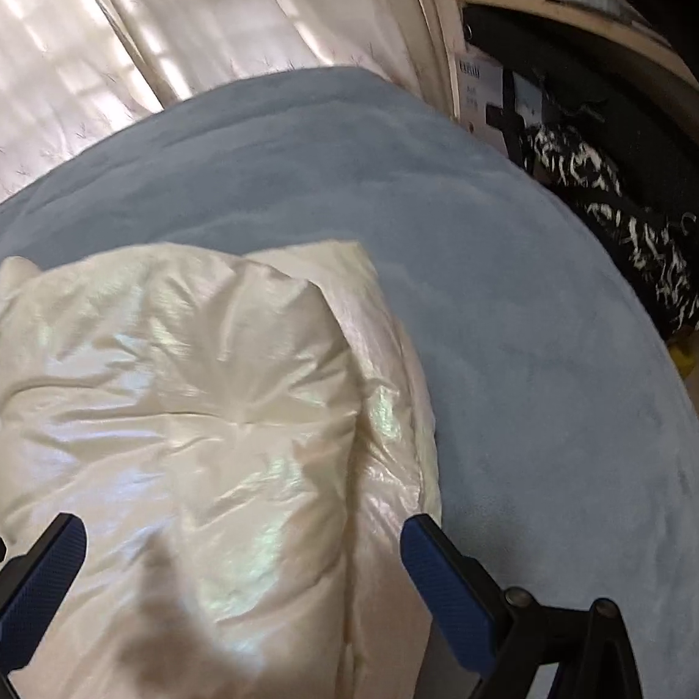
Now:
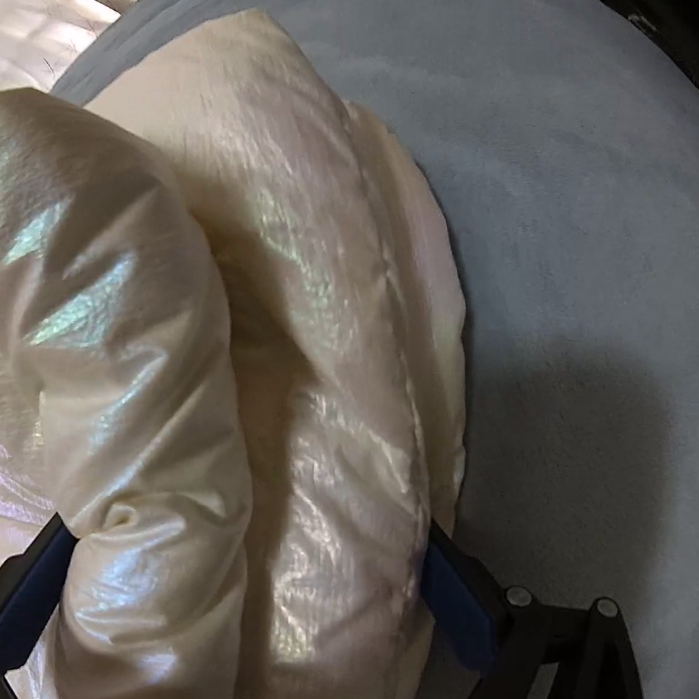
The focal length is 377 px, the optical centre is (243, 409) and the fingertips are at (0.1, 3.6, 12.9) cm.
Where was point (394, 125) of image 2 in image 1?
[408, 327]
